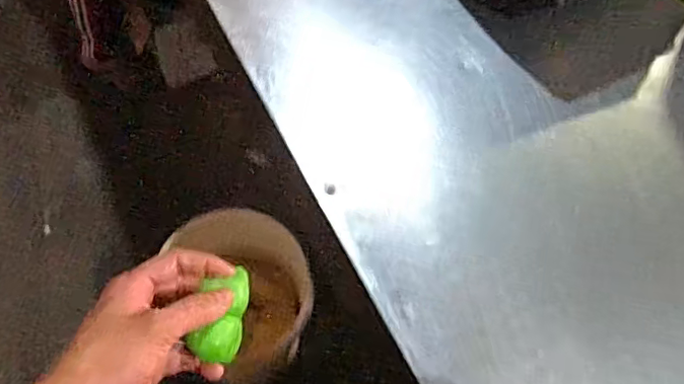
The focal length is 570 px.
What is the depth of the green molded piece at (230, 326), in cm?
41.0
